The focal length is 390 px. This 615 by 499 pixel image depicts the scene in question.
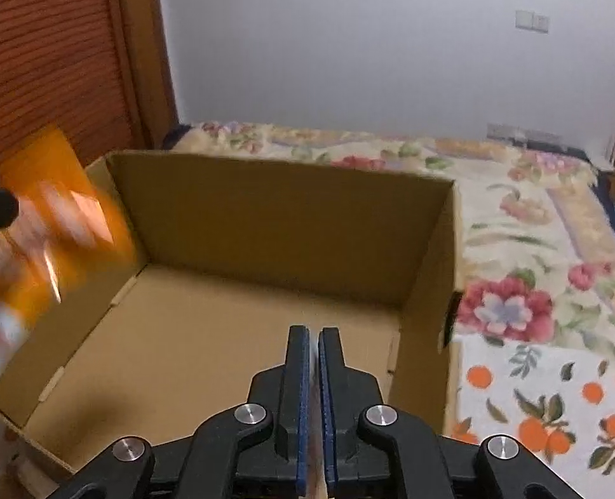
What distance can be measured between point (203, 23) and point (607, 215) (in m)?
2.052

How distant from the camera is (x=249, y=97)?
2052 mm

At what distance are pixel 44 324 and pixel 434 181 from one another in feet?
1.044

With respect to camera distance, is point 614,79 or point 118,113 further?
point 614,79

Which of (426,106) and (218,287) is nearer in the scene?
(218,287)

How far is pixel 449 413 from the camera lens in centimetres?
12.2

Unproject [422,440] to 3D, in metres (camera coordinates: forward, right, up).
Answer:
(0.069, 0.023, -0.039)

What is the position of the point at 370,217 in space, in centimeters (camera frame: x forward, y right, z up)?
(28.1, 4.5, 2.3)

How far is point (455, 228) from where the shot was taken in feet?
0.669

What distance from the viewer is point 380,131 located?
77.59 inches

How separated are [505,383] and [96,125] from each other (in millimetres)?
1154

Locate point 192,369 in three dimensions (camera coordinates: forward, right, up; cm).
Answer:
(28.4, -8.9, -9.3)

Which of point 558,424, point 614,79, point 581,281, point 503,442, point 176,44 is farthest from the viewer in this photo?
point 176,44

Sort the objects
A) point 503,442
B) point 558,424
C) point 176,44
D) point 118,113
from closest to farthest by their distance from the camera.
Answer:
point 503,442 < point 558,424 < point 118,113 < point 176,44

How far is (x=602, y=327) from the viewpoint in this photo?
578mm

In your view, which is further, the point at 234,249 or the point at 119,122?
the point at 119,122

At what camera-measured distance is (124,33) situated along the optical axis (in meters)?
0.978

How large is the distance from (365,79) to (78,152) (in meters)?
1.405

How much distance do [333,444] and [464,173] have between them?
44.02 inches

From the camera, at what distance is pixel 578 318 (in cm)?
60.3

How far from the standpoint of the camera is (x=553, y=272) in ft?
2.323

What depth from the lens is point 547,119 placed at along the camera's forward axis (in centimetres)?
163.7

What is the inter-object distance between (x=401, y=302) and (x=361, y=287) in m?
0.036
